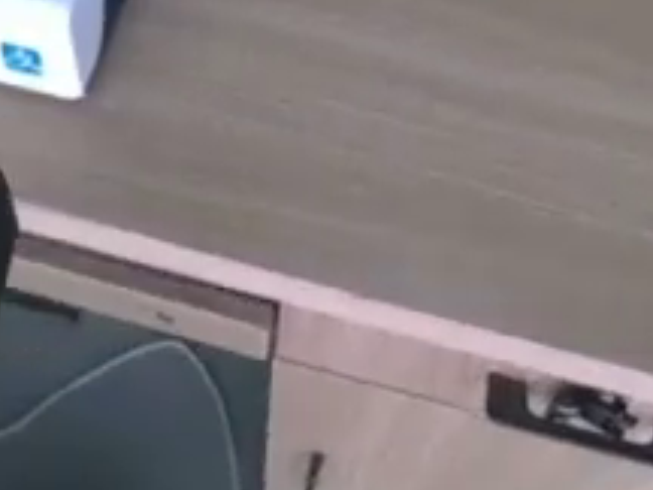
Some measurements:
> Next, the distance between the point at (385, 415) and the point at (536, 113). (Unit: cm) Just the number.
21
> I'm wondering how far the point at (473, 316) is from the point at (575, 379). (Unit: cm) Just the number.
6
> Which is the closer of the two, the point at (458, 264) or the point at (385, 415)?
point at (458, 264)
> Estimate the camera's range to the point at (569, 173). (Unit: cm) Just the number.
45
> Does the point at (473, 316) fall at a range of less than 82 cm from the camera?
Yes.
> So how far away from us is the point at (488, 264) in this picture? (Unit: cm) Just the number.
42
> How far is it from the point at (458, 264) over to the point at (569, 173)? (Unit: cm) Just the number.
7
